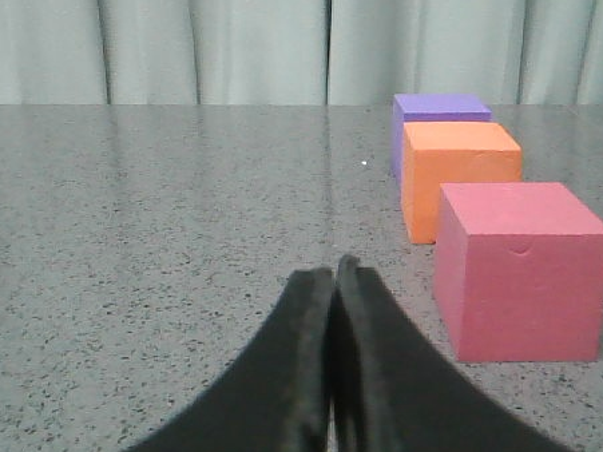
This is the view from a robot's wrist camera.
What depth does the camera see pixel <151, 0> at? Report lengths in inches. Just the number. 26.6
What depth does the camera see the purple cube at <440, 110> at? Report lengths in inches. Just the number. 17.6
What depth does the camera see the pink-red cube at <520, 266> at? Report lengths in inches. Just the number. 10.5
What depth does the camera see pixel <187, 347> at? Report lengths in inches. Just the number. 11.9
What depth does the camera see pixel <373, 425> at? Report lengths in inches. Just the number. 3.0
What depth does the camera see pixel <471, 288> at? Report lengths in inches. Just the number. 10.7
